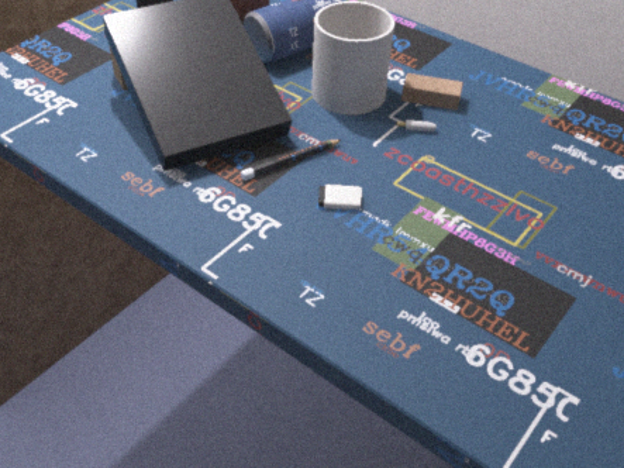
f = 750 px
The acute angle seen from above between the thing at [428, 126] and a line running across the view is 7 degrees.
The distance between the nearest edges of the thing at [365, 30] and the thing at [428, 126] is 3.9 centimeters.
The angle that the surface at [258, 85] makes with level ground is 21 degrees.
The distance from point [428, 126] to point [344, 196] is 15.7 centimeters.
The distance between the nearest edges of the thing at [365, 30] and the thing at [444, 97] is 1.9 centimeters.
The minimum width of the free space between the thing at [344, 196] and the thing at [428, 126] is 11.9 centimeters.
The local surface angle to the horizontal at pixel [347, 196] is 2 degrees.
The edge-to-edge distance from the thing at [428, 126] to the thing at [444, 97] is 4.4 centimeters.
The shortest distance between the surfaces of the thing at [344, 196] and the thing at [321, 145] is 5.0 centimeters.
